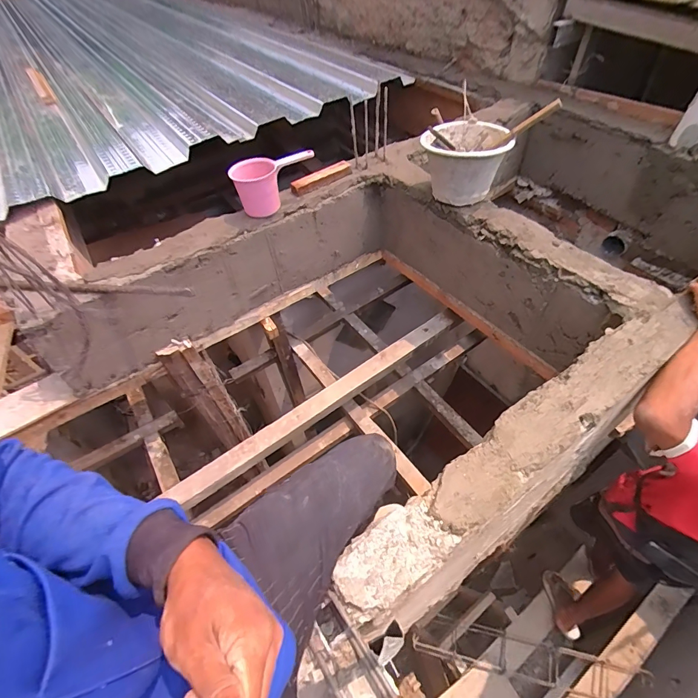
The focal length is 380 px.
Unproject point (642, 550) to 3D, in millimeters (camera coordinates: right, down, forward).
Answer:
(857, 587, 1121)

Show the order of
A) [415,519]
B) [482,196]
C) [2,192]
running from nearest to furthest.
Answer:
[415,519], [482,196], [2,192]

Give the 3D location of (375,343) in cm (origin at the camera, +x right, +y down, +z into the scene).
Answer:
(11.6, -2.3, 169.5)

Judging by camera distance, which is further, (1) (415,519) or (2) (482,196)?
(2) (482,196)

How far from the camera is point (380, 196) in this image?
52.73 inches

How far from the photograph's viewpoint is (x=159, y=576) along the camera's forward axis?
0.28 meters

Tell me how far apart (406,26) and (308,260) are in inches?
56.71

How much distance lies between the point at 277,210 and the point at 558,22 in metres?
1.25

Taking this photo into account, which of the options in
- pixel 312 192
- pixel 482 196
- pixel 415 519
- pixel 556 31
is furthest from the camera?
pixel 556 31

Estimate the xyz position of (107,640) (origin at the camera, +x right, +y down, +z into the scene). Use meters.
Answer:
(-0.178, 0.216, 0.284)

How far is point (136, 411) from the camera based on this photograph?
1.60 meters

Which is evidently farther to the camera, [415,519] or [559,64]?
[559,64]

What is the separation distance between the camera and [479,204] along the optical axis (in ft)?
3.66

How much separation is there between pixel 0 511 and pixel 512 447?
2.208 feet

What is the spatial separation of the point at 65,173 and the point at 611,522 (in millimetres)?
2375

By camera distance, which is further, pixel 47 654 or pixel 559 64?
pixel 559 64

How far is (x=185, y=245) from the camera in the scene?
1.14 meters

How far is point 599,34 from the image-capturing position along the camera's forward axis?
135.4cm

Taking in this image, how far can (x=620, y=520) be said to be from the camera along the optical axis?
1170mm

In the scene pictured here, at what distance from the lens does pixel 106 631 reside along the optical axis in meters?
0.28

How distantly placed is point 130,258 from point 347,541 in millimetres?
1037

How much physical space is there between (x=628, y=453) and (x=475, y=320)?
1.38 meters

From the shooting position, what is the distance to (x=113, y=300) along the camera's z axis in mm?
1041
